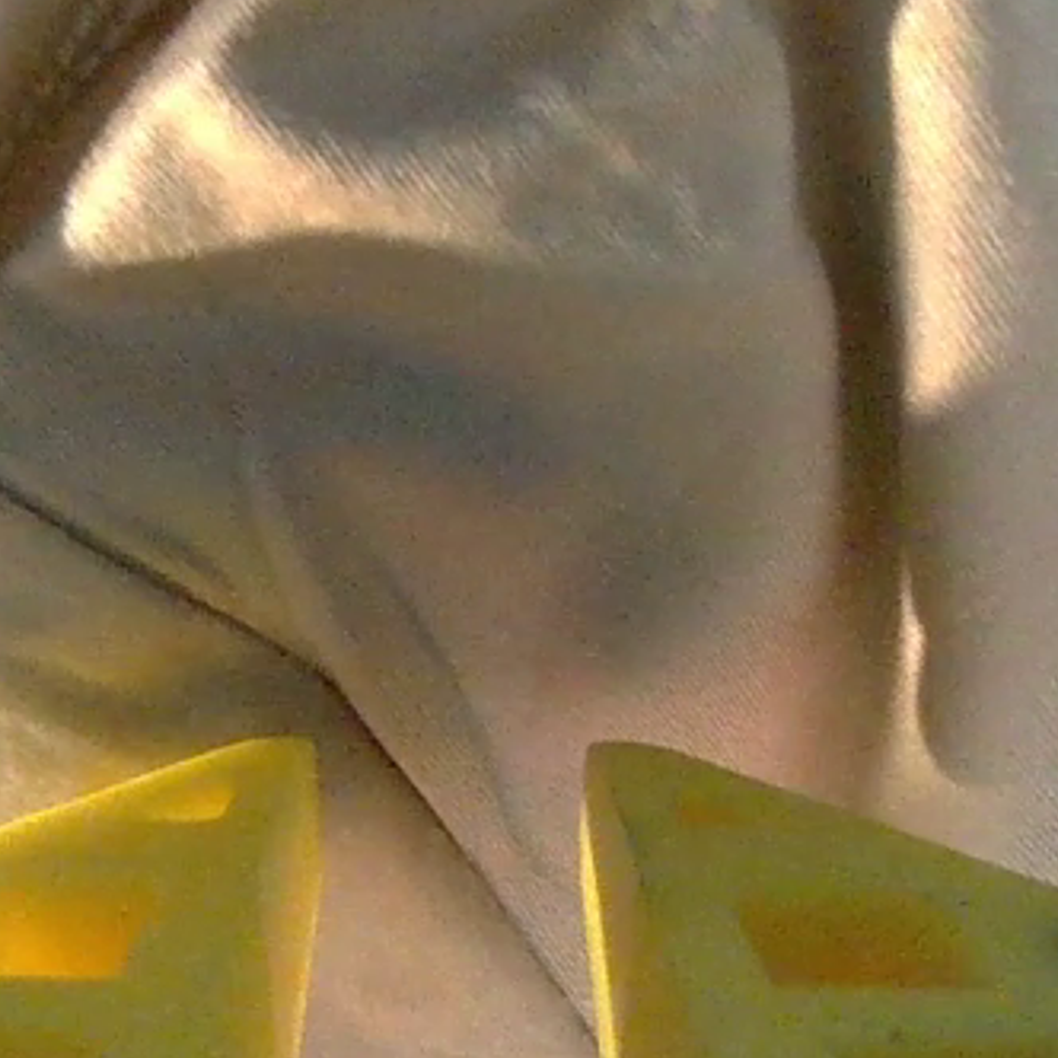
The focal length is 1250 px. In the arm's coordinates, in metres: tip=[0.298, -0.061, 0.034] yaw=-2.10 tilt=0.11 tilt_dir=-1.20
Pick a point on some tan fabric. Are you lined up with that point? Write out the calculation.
Tan fabric: pixel (549, 285)
Where the gripper would land: (439, 676)
Gap right in the image ≈ 0.009 m
Gap up in the image ≈ 0.034 m
Image right, in the arm's axes = (cos(yaw), sin(yaw)) = (cos(-2.10), sin(-2.10)) = (-0.505, -0.863)
Image up, in the arm's axes = (-sin(yaw), cos(yaw)) = (0.863, -0.505)
Move = gap right × image right + gap up × image up = 0.009 × (-0.505, -0.863) + 0.034 × (0.863, -0.505) = (0.025, -0.025) m
Goal = tip + move = (0.298, -0.061) + (0.025, -0.025) = (0.323, -0.086) m
Distance to move = √(0.025² + (-0.025)²) = 0.035 m
Lined up (within 0.02 m)? 0.035 ≥ 0.02, so no
